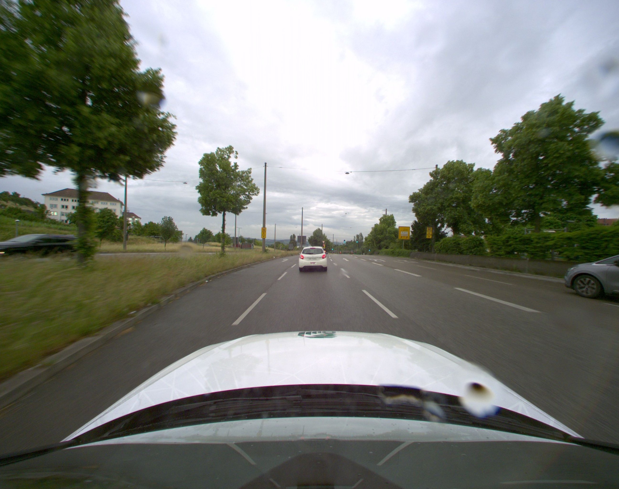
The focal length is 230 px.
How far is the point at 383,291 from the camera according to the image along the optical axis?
7.63 metres

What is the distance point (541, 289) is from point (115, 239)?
84.0 metres

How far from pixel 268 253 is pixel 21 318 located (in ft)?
87.3

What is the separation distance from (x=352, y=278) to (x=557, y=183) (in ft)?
48.9

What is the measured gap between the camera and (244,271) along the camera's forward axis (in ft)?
47.2

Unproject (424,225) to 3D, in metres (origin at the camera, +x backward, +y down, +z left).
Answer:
(-29.70, -2.25, -14.11)

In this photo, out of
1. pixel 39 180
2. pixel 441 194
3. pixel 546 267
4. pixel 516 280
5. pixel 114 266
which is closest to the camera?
pixel 39 180

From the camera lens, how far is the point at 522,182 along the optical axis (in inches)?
608

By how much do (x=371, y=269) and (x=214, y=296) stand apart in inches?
380

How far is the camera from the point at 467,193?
23264 millimetres

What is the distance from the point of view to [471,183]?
23.7m

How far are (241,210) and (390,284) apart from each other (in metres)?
13.1

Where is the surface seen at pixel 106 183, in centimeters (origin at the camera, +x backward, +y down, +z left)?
(-807, -205, 721)

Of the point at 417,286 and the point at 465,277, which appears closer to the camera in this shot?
the point at 417,286

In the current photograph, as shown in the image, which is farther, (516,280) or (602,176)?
(602,176)

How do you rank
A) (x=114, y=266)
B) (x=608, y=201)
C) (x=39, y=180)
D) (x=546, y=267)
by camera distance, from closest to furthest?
(x=39, y=180) < (x=114, y=266) < (x=546, y=267) < (x=608, y=201)

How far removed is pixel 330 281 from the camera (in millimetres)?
9664

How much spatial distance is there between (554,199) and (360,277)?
13.8 m

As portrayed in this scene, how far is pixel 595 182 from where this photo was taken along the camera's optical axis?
1395cm

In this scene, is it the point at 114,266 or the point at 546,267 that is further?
the point at 546,267

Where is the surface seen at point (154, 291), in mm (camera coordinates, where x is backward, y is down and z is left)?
(-6165, 1282, 4246)

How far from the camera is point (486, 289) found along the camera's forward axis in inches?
317

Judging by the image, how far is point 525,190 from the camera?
1542 cm
